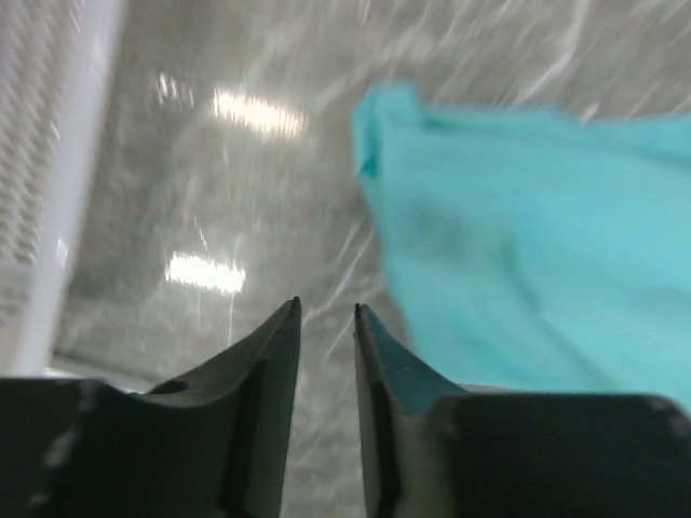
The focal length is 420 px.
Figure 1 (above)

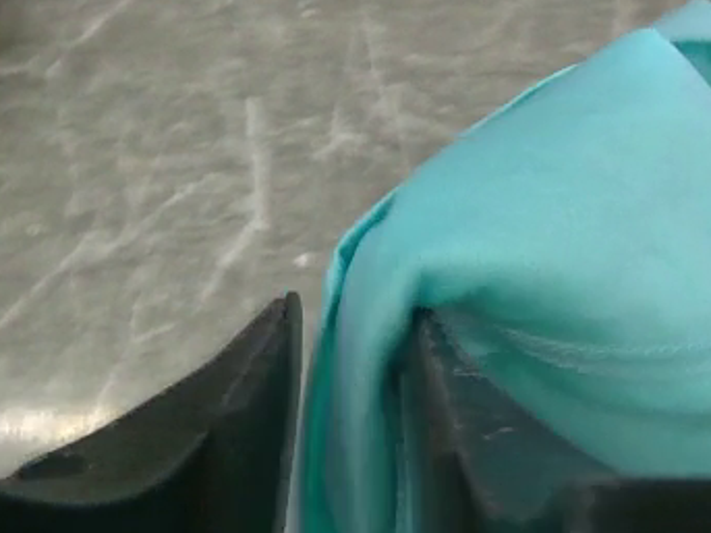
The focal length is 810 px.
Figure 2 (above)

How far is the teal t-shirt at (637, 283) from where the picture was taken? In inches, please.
around 6.0 in
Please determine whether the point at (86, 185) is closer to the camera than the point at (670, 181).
nope
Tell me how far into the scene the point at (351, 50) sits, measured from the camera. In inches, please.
around 23.7 in
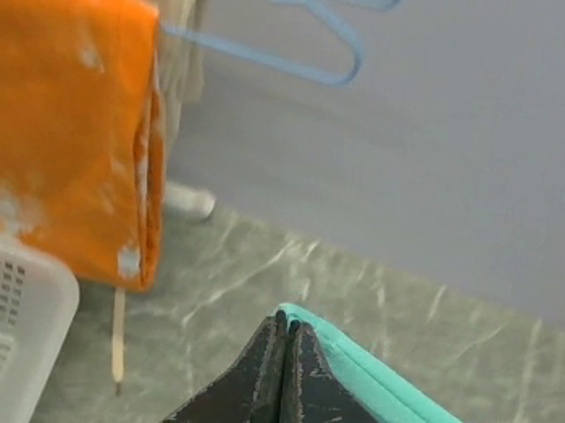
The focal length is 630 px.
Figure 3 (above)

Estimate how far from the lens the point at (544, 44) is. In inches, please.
around 20.9 in
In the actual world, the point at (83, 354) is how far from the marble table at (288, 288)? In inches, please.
around 9.2 in
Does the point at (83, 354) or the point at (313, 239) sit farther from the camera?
the point at (313, 239)
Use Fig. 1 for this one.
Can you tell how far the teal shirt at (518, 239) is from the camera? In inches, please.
around 11.9 in
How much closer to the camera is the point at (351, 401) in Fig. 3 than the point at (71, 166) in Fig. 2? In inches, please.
18.1 in
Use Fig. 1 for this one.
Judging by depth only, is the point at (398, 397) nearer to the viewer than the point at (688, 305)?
yep
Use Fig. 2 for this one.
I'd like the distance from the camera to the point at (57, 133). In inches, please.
around 22.0 in
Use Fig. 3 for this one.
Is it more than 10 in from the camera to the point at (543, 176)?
yep
